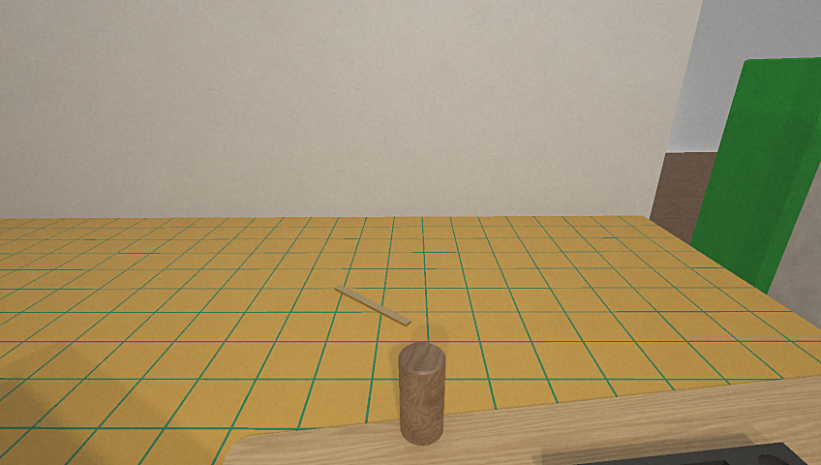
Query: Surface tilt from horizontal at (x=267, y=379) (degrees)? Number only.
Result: 0
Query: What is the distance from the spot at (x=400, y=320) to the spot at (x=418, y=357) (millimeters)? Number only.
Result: 141
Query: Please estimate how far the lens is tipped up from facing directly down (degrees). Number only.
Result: 67
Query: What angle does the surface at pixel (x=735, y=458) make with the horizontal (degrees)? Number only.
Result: 0
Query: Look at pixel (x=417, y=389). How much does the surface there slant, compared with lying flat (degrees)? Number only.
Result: 90
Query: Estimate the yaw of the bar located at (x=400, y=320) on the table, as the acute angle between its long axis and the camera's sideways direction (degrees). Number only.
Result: 41
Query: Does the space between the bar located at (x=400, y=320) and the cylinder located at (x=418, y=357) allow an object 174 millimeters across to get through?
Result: no
